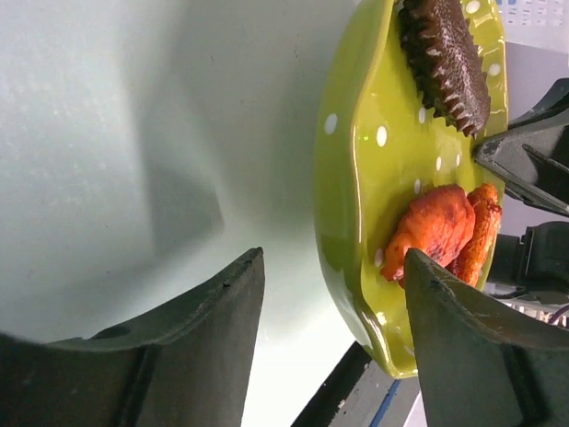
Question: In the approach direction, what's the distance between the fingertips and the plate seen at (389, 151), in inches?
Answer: Something like 1.5 in.

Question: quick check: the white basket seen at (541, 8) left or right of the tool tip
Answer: I'm going with right.

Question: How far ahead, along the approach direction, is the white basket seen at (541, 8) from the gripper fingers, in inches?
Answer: Estimated 11.5 in.

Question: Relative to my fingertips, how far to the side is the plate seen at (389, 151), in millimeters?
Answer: 23 mm to the right, roughly.

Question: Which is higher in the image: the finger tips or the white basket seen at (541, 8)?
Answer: The white basket seen at (541, 8) is higher in the image.

